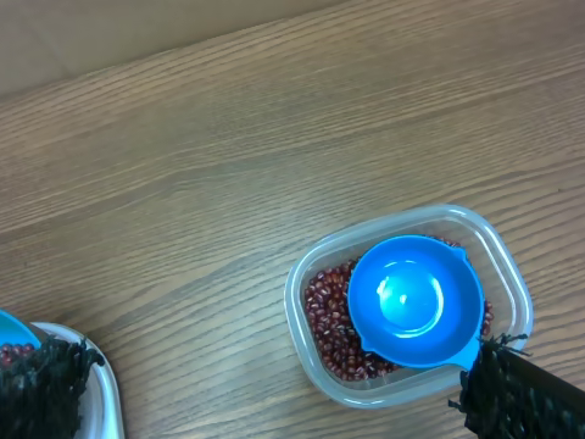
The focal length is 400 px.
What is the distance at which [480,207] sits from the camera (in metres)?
0.369

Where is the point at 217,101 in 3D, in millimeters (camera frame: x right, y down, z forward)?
(-79, -124, 414)

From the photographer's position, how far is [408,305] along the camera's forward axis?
0.292 m

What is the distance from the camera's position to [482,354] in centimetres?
9.3

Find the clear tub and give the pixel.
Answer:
[517,287]

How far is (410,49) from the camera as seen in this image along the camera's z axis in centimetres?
43.1

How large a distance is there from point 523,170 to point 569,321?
141 mm

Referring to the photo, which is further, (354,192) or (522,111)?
(522,111)

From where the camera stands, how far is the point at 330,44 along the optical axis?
43.5 cm

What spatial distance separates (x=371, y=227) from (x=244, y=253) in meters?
0.126

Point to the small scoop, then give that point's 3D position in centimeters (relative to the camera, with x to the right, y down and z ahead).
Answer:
(413, 299), at (8.9, 5.9, 29.4)

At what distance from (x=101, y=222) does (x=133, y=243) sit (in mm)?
39

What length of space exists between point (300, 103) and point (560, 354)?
0.324 m

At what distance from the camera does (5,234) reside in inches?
14.54

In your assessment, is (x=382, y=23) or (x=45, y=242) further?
(x=382, y=23)

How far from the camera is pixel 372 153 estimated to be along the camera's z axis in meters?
0.390

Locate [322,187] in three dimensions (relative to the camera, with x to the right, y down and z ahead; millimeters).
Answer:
(28, -31, 379)

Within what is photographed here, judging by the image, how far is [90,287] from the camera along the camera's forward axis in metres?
0.351

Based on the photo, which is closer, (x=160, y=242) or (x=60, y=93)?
(x=160, y=242)
